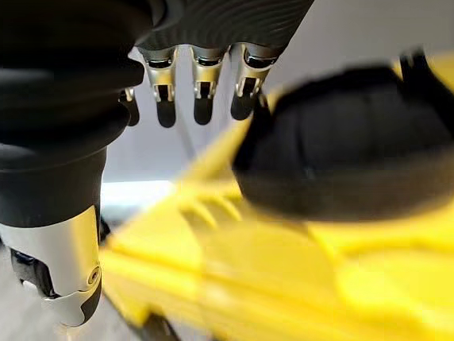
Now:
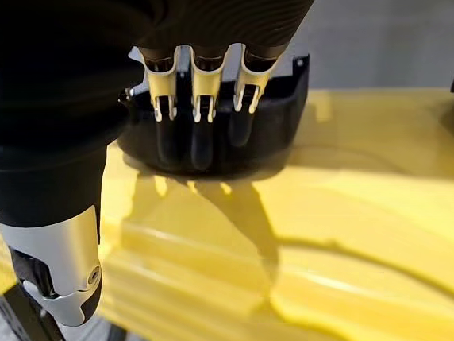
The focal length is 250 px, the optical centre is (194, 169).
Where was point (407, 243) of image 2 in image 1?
out of view
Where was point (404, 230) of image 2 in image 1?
out of view
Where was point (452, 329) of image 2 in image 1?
out of view
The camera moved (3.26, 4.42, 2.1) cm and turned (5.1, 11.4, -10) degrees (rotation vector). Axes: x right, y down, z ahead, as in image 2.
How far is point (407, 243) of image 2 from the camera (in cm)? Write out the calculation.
Same point in image 1: out of view, so can't triangulate
Depth ≈ 12.1 cm
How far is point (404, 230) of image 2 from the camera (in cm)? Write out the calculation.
Same point in image 1: out of view, so can't triangulate
Depth ≈ 12.9 cm
